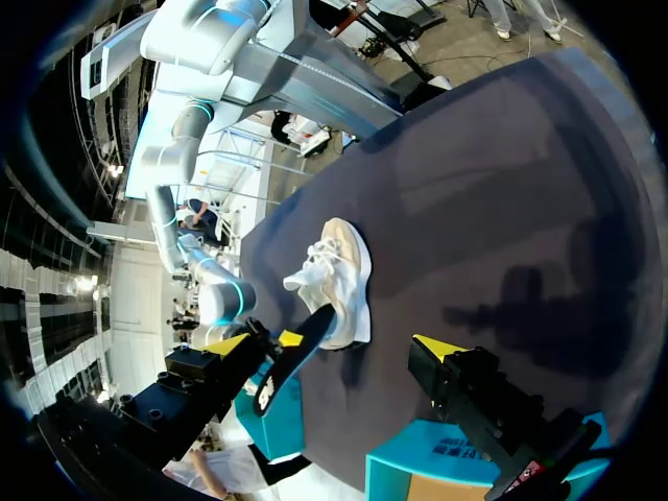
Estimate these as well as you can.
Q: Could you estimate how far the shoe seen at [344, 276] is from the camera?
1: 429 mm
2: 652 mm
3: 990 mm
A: 1
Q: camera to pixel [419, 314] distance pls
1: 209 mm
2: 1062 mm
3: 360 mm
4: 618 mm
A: 3
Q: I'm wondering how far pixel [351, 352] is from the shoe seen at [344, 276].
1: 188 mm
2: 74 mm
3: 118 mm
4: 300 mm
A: 1
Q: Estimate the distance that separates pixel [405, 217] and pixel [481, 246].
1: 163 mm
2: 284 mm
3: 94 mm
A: 1
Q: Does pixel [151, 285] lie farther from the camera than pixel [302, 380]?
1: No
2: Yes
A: 2
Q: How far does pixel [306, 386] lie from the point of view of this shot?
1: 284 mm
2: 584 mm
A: 2
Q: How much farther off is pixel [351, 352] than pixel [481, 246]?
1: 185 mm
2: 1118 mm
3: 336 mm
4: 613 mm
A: 1
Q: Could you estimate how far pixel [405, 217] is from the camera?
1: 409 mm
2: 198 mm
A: 1
